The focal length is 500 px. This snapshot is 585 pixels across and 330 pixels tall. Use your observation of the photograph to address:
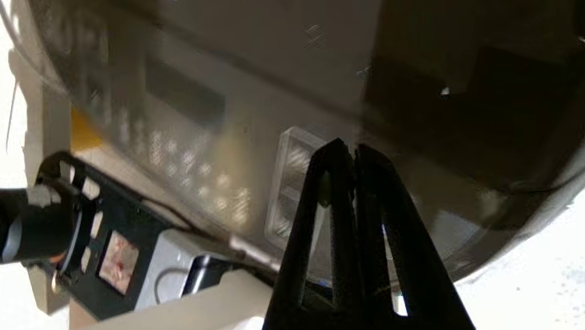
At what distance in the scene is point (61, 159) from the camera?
22.46 inches

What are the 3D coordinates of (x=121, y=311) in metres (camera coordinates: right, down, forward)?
(-0.180, 0.154, 0.528)

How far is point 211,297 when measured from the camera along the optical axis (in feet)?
1.339

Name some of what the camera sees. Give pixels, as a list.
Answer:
- cooker [347,17]

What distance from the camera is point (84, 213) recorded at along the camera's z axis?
1.797ft

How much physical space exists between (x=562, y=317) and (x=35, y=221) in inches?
18.84

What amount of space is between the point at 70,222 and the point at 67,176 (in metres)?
0.056

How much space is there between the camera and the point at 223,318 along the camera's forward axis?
385 millimetres

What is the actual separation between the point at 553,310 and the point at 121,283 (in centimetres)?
41.1

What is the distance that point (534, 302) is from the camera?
319 millimetres

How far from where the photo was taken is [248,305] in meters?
0.414

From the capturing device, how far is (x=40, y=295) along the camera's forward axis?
635mm

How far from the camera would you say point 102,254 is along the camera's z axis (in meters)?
0.546

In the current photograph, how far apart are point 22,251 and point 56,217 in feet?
0.155

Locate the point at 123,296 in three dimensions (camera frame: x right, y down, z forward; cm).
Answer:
(-17.8, 13.9, 52.9)
